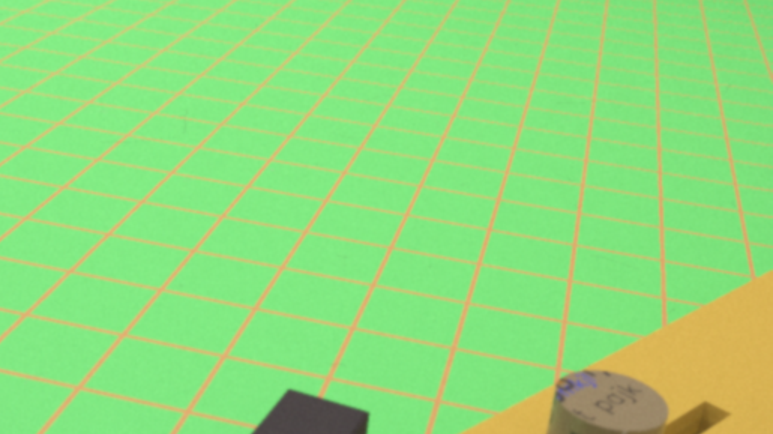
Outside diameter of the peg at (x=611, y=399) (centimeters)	2.1
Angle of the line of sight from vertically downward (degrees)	67
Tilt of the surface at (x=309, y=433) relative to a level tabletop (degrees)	0
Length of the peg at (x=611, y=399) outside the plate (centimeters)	1.7
